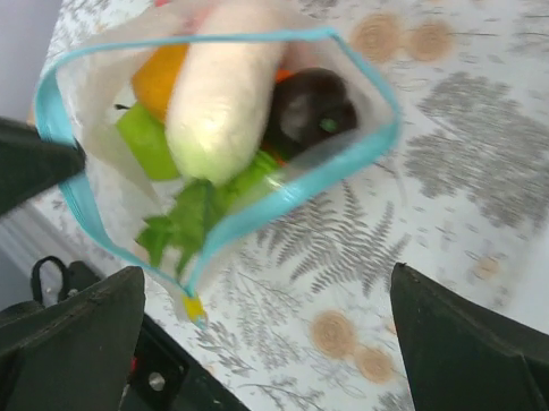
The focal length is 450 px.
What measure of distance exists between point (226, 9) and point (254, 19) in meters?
0.02

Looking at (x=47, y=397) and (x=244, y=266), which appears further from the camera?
(x=244, y=266)

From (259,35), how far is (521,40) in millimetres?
181

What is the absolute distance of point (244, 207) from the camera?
22.8 centimetres

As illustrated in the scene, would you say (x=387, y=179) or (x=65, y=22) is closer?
(x=387, y=179)

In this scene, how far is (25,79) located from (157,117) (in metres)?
0.41

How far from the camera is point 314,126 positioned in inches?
10.08

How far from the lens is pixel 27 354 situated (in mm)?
77

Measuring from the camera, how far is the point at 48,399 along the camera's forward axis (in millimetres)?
84

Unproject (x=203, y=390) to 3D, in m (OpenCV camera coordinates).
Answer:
(-0.070, 0.184, 0.435)

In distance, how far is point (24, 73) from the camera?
0.57 meters

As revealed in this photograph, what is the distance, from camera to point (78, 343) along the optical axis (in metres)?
0.10

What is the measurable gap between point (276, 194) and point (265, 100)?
62mm

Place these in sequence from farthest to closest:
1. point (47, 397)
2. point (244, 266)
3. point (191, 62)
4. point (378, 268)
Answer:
1. point (244, 266)
2. point (378, 268)
3. point (191, 62)
4. point (47, 397)

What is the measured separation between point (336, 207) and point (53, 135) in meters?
0.23

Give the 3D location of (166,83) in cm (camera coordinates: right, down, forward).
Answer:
(-6.3, -7.1, 26.1)

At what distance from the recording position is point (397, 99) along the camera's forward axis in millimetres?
339

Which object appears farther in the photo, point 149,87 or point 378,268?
point 378,268

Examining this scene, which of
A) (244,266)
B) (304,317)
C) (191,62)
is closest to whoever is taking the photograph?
(191,62)

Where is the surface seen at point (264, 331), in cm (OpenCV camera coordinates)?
(-0.9, 11.4, 39.9)

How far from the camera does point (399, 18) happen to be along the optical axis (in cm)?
33.7

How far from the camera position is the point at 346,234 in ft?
1.18

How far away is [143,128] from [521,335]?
0.755 feet
